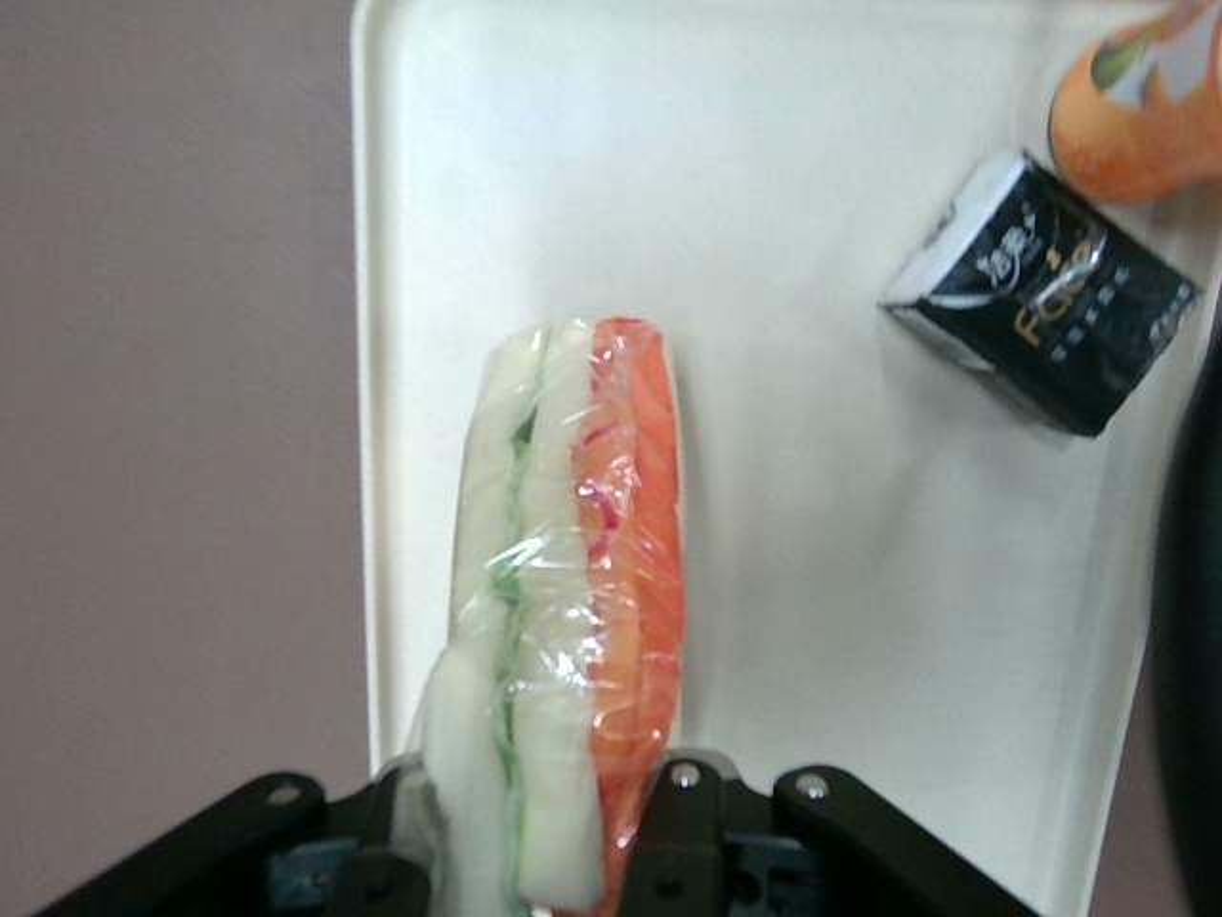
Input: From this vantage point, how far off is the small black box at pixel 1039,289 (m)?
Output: The small black box at pixel 1039,289 is at a depth of 0.203 m.
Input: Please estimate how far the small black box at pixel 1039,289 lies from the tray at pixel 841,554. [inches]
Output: Taking depth into account, the small black box at pixel 1039,289 and the tray at pixel 841,554 are 4.0 in apart.
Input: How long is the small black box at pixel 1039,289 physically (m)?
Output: The length of the small black box at pixel 1039,289 is about 0.073 m.
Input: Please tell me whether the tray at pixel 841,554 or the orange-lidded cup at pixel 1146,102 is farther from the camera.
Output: In terms of distance to the camera, between the tray at pixel 841,554 and the orange-lidded cup at pixel 1146,102 the larger belongs to the tray.
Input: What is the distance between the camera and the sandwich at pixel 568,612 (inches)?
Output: The camera sees the sandwich at pixel 568,612 at a depth of 4.6 in.
